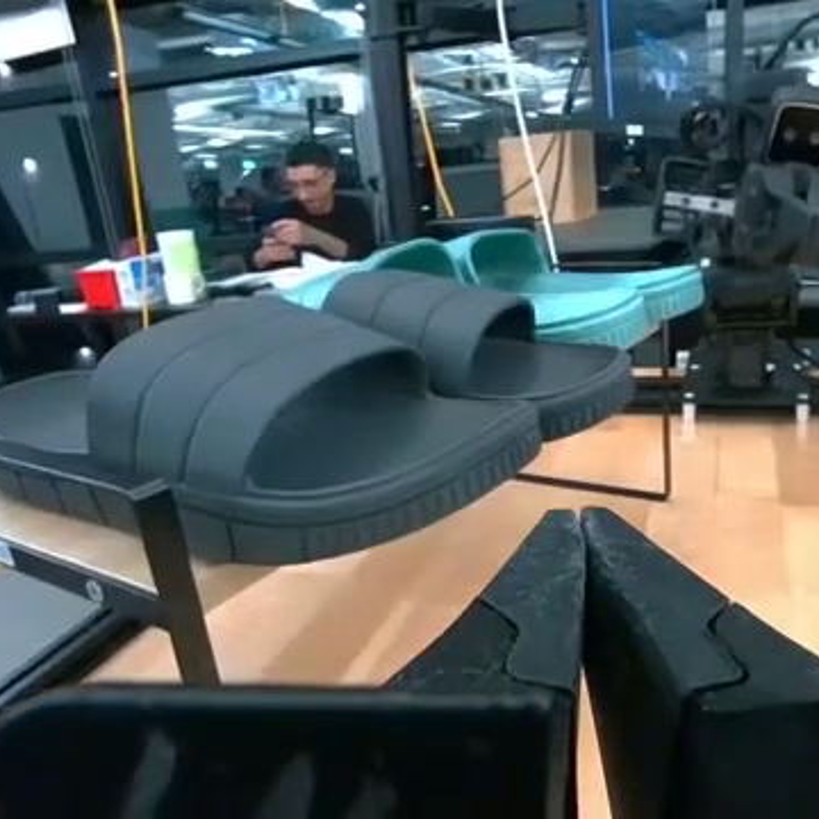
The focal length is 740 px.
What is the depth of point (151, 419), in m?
0.215
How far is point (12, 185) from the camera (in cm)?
395.7
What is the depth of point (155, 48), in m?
3.650
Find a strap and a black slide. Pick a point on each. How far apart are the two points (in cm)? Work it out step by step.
Strap: pixel (419, 308), depth ≈ 28.5 cm
Black slide: pixel (258, 401), depth ≈ 21.2 cm
Offset in the image plane ≈ 5.4 cm
Depth offset = 28.5 - 21.2 = 7.3 cm
Straight-line distance = √(offset in the image plane² + depth offset²) = √(5.4² + 7.3²) = 9.1 cm
